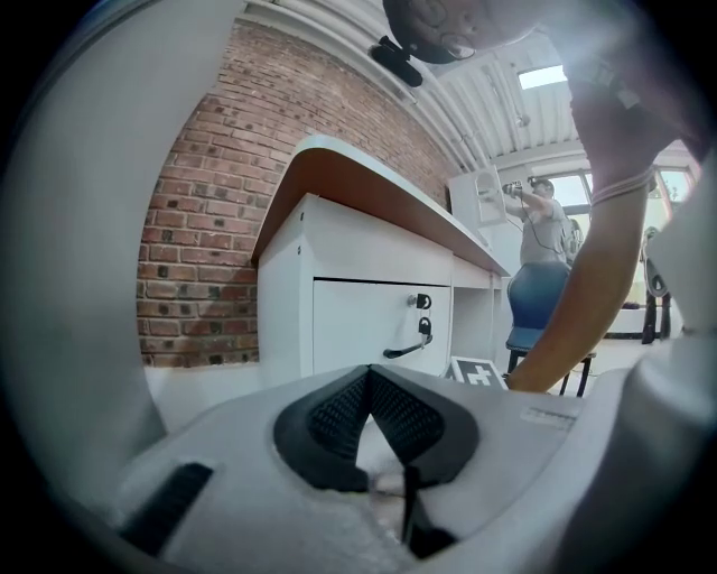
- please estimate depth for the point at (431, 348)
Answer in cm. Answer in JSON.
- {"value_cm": 30.0}
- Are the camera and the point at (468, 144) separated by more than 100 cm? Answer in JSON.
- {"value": true}
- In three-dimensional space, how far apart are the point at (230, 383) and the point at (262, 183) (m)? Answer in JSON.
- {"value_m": 0.771}
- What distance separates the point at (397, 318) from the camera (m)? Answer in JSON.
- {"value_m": 0.229}
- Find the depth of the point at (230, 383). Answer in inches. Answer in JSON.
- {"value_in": 18.0}
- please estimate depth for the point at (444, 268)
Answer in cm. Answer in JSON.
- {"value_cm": 32.0}
